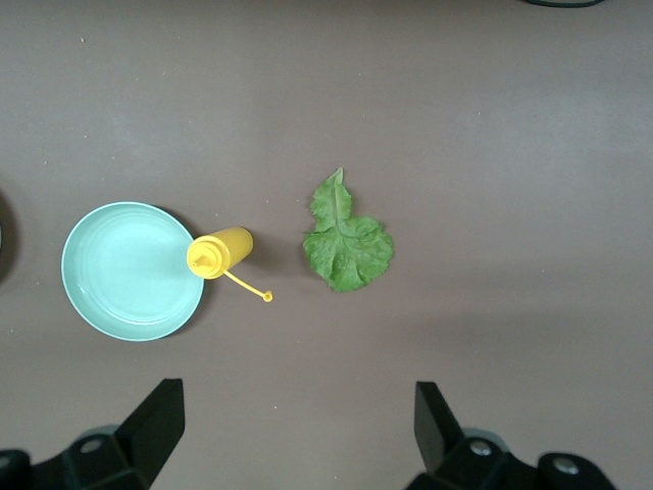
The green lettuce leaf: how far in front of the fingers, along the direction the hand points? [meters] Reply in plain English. 0.397 m more.
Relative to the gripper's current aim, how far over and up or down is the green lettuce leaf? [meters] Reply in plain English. Go 0.045 m right and 0.009 m up.
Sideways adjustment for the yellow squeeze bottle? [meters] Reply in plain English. It comes to 0.103 m left.
